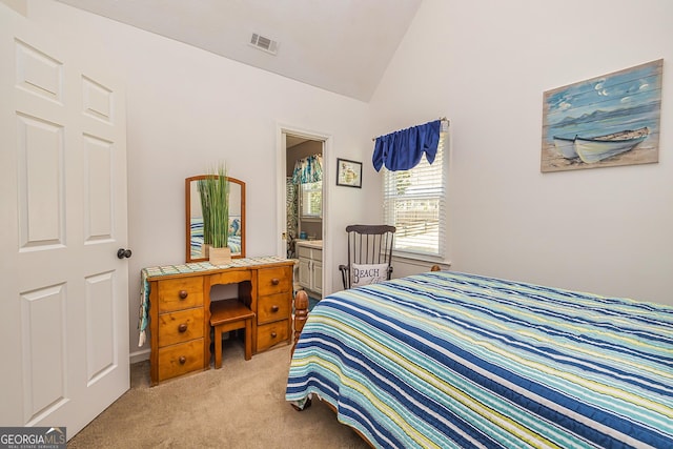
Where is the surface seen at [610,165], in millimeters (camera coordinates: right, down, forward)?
(1798, -387, 1869)

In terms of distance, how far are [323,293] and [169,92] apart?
2.60 meters

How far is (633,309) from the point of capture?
4.63 feet

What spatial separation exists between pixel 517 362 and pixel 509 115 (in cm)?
216

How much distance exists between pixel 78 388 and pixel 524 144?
335 cm

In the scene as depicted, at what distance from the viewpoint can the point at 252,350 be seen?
7.95ft

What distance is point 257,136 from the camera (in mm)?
2811

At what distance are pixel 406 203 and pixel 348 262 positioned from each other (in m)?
0.95

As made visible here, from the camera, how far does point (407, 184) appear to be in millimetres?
3254

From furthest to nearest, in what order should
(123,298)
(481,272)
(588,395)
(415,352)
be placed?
(481,272)
(123,298)
(415,352)
(588,395)

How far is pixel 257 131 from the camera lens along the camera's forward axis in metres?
2.81

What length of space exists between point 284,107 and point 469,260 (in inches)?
94.4

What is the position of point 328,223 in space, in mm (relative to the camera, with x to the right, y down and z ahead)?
(-95, -13, 3430)

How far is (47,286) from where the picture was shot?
4.57 ft

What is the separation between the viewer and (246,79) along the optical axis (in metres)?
2.74

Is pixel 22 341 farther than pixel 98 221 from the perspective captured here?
No

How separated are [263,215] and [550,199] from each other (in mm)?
2462

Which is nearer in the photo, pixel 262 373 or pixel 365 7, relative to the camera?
pixel 262 373

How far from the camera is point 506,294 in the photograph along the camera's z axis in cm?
162

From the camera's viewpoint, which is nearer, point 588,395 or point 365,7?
point 588,395

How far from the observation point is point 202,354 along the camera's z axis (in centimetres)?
216

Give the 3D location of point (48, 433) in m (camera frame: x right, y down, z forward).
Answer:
(-1.40, 1.02, 1.39)

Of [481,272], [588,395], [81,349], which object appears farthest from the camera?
[481,272]
